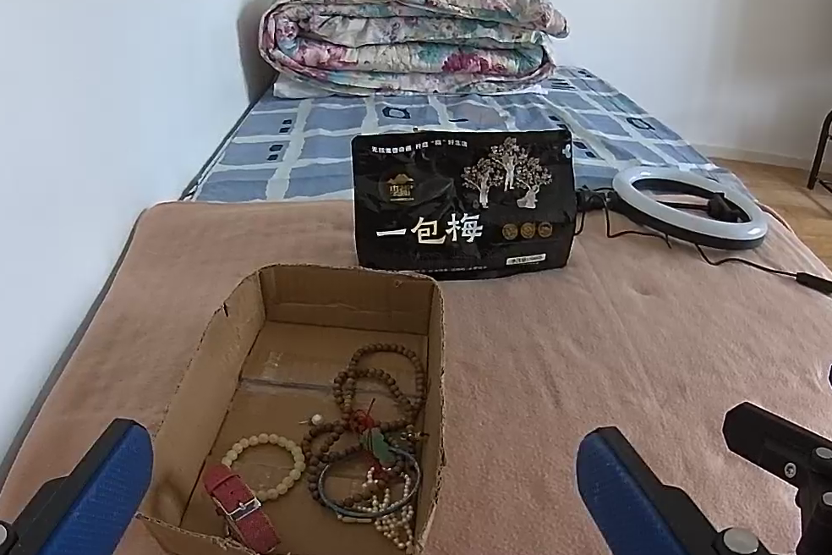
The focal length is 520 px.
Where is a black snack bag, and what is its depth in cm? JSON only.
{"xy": [443, 202], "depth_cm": 52.0}
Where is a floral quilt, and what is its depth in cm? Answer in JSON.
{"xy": [406, 26], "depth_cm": 112.1}
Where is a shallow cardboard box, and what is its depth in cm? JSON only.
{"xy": [270, 354], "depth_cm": 44.5}
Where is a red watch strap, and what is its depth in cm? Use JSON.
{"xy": [232, 496], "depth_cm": 27.2}
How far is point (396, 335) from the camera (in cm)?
46.5
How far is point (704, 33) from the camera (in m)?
1.455
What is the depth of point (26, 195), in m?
0.408
